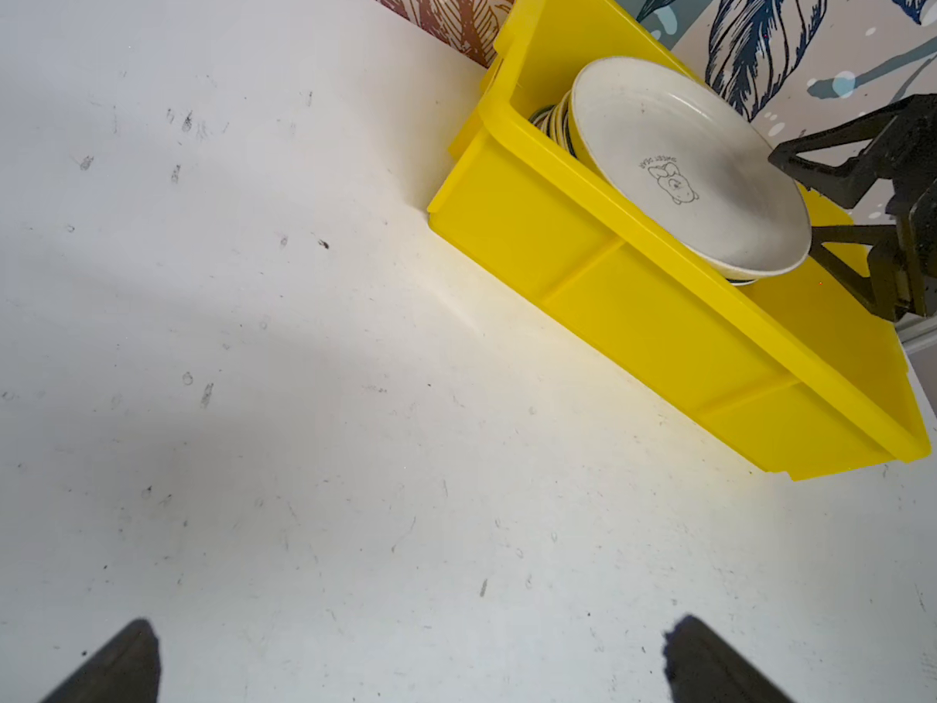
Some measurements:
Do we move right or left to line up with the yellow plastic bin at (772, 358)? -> Right.
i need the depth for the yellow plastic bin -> 32.5 cm.
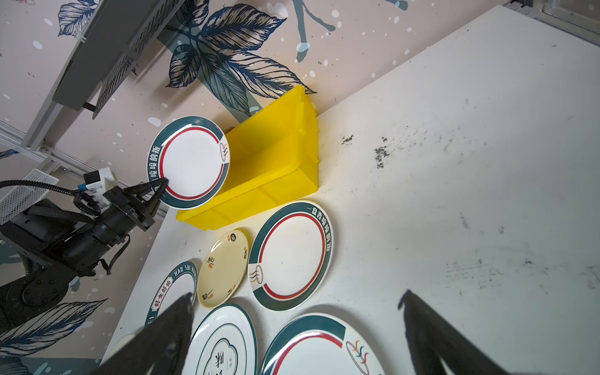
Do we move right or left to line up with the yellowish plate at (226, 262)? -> Left.
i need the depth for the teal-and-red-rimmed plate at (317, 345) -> 27.7 cm.
